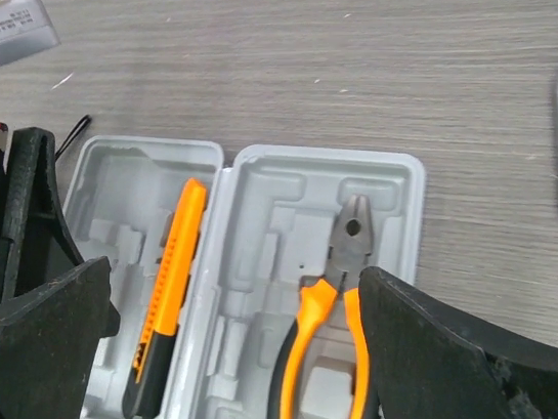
Prompt: Looking at this photo, is the spot at pixel (379, 373) or the spot at pixel (6, 159) farther from where the picture was taken? Reply in plain English.
Response: the spot at pixel (6, 159)

Prompt: From the camera's point of view, is the spot at pixel (529, 173) more than 52 cm away?
Response: No

Prompt: The spot at pixel (125, 108) or the spot at pixel (175, 306): which one is farther away from the camera? Reply in plain English.
Response: The spot at pixel (125, 108) is the farther one.

Prompt: Estimate the camera's range to the spot at pixel (422, 134). Reply in plain English.
Response: Looks like 29.9 cm.

Prompt: What distance separates the spot at pixel (408, 93) from the camera? Reply in plain English.
Response: Approximately 31.0 cm.

Prompt: If I drew a straight line from the spot at pixel (175, 306) to the spot at pixel (125, 108), how long would it be? Reply in plain English.
Response: I'd say 18.4 cm.

